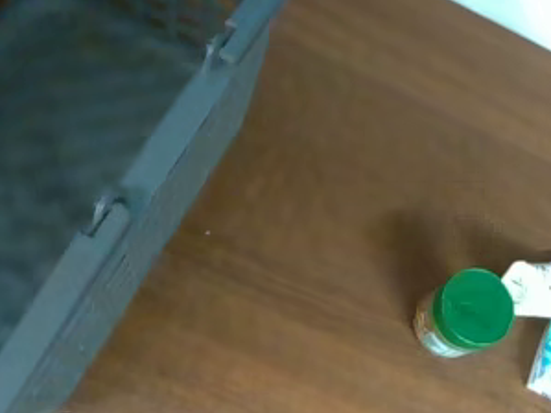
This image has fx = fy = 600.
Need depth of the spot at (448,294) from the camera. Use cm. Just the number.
48.2
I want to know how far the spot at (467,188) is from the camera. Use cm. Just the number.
61.5
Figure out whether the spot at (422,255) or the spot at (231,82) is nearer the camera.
spot at (231,82)
